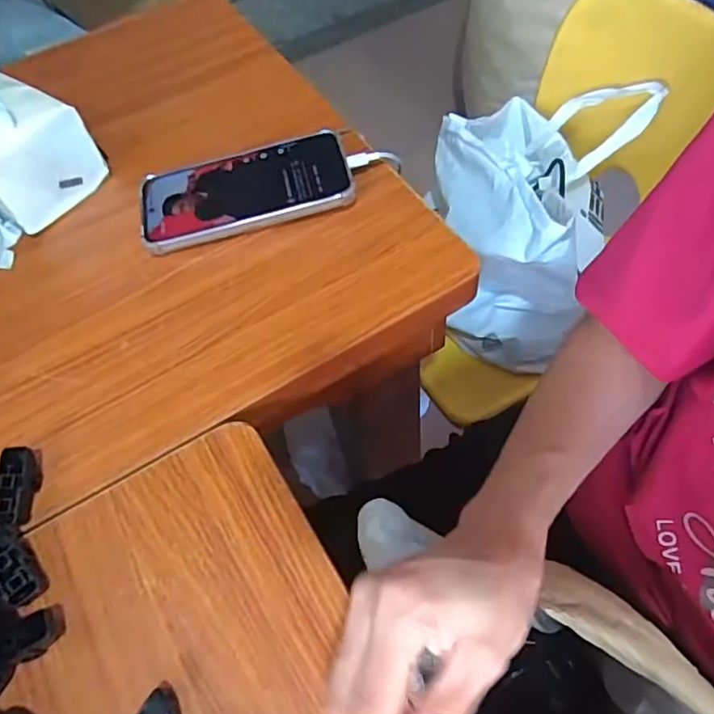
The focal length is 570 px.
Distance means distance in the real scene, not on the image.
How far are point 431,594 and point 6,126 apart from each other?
440 mm

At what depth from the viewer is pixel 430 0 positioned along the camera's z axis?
5.828 feet

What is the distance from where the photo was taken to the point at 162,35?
1.993 feet

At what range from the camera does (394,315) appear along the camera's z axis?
407mm

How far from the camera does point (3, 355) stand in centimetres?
41.8

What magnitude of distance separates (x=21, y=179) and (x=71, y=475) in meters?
0.238

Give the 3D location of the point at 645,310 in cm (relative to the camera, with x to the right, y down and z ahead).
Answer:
(15.7, -2.5, 30.7)

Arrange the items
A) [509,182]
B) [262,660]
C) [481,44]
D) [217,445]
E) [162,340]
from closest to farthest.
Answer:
[262,660] < [217,445] < [162,340] < [509,182] < [481,44]

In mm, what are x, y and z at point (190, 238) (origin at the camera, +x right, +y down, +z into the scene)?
(-126, -90, 445)

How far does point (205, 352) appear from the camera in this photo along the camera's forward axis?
40.6 centimetres

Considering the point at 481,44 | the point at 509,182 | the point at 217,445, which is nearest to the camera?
the point at 217,445

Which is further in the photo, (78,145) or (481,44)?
(481,44)

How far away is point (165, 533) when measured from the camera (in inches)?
13.30

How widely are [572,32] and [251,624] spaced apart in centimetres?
68.9

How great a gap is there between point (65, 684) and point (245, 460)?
0.485 feet

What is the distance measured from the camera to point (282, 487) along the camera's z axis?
34.7 cm

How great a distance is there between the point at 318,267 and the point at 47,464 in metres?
0.227

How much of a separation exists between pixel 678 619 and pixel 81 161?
547mm

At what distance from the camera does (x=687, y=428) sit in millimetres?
338

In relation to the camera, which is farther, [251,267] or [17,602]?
[251,267]

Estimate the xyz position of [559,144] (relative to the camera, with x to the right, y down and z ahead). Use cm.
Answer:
(24.4, -25.5, 68.7)

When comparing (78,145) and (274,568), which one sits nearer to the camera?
(274,568)

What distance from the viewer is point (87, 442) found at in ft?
1.239
